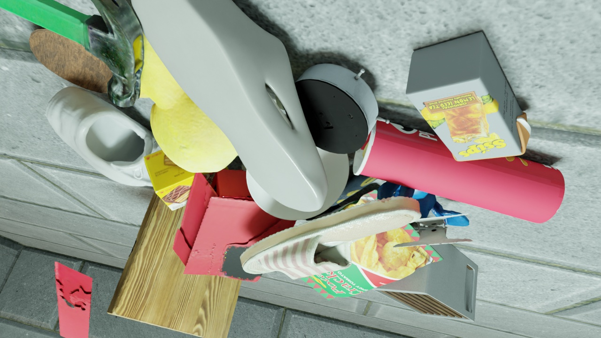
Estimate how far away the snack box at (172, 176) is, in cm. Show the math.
Edge pixels: (143, 157), (190, 189)
Actual size ≈ 8.4 cm
Size in pixels = √((190 - 143)² + (189 - 157)²) = 57 px
Focal length ≈ 430 px
Depth = focal length × actual size / size in pixels = 430 × 8.4 / 57 = 63.4 cm
